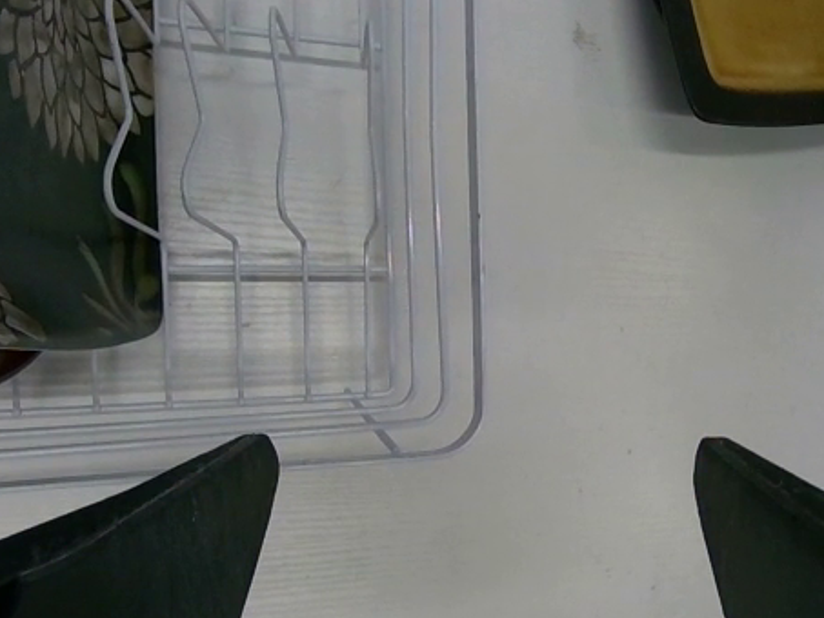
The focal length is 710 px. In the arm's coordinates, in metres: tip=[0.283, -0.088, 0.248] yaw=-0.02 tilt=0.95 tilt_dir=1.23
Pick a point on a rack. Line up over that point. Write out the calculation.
Rack: pixel (301, 284)
Where the gripper would land: (317, 401)
Error right in the image ≈ -0.008 m
Error up in the image ≈ 0.059 m
Image right, in the arm's axes = (cos(yaw), sin(yaw)) = (cos(-0.02), sin(-0.02)) = (1.000, -0.020)
Image up, in the arm's axes = (-sin(yaw), cos(yaw)) = (0.020, 1.000)
Move = error right · image right + error up · image up = -0.008 · (1.000, -0.020) + 0.059 · (0.020, 1.000) = (-0.007, 0.059) m
Target = tip + move = (0.283, -0.088) + (-0.007, 0.059) = (0.276, -0.029) m
Length of the move = √((-0.007)² + 0.059²) = 0.059 m
Already lined up (within 0.02 m)? 0.059 ≥ 0.02, so no
